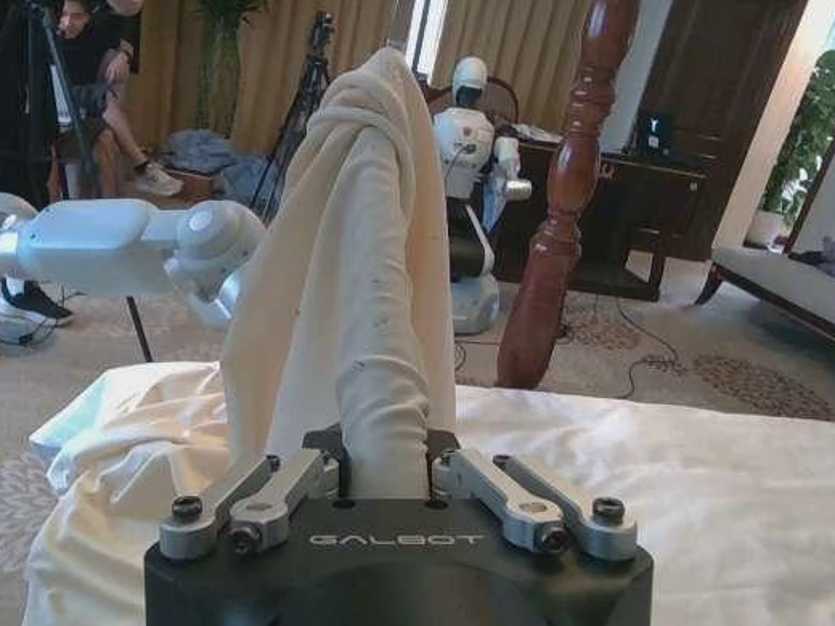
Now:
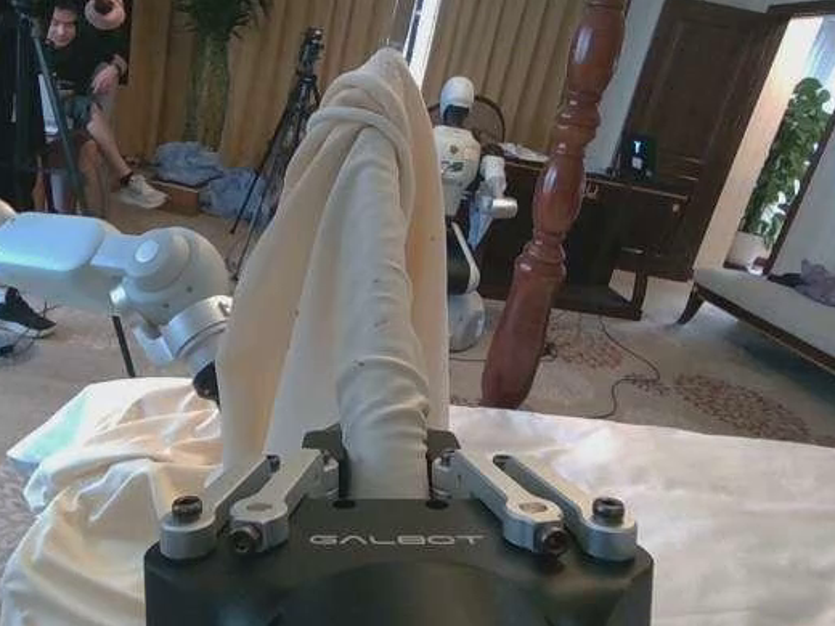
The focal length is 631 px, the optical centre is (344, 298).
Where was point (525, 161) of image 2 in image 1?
[539, 142]
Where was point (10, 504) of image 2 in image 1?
[33, 489]
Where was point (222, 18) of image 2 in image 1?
[232, 4]
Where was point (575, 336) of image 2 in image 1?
[591, 318]
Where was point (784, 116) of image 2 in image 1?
[806, 90]
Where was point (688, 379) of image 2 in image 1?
[706, 360]
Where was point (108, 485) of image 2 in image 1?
[129, 467]
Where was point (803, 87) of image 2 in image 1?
[826, 60]
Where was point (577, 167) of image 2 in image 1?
[592, 146]
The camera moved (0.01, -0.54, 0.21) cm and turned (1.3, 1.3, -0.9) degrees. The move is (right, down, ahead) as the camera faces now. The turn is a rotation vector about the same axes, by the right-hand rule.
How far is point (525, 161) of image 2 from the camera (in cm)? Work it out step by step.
Same point in image 1: (539, 142)
Lens distortion: small
With the camera's turn undone = (539, 142) rotated by (-1.3, -1.3, 0.9) degrees = (525, 161)
Disparity in x = 525 − 525 = 0 px, too small to triangulate
Estimated depth ≈ 332.6 cm
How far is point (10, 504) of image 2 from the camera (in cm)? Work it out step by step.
Same point in image 1: (33, 489)
Lens distortion: small
With the camera's turn undone = (33, 489) rotated by (-1.3, -1.3, 0.9) degrees = (10, 502)
Disparity in y = 502 − 504 = -2 px, too small to triangulate
Estimated depth ≈ 144.4 cm
